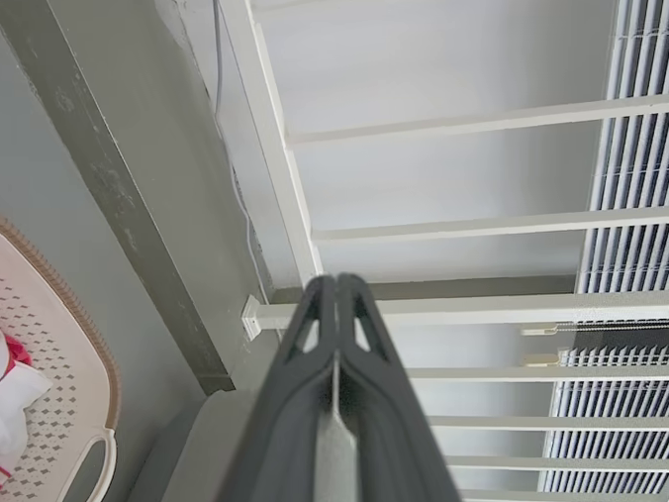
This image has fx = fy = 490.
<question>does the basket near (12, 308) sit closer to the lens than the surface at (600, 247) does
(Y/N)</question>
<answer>Y</answer>
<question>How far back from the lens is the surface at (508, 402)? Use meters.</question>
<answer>1.27</answer>
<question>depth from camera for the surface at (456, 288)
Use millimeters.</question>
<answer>1234</answer>
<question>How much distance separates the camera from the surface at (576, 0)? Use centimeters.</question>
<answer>82</answer>
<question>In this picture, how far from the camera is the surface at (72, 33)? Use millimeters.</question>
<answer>572</answer>
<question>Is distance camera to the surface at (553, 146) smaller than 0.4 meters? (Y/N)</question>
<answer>N</answer>
